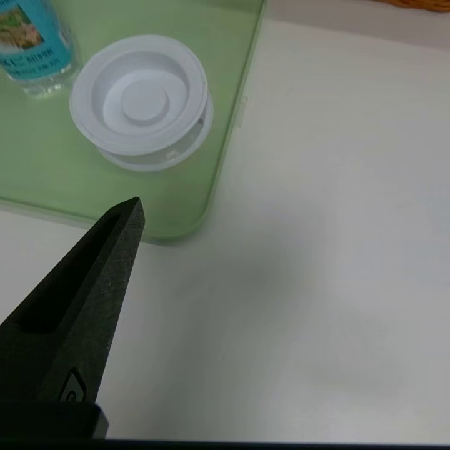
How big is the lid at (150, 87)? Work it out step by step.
Physical size ≈ 10.4 cm
Endpoints: (82, 133), (196, 57)
Apparent size = √((196 − 82)² + (133 − 57)²) = 137 px
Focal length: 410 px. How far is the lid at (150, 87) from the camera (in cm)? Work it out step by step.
Distance = focal length × physical size / apparent size = 410 × 10.4 / 137 = 31.1 cm
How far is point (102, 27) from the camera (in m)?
0.365
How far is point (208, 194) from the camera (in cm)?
31.9
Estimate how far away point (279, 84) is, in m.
0.349
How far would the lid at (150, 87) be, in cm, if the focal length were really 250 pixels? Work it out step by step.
Distance = focal length × physical size / apparent size = 250 × 10.4 / 137 = 19.0 cm
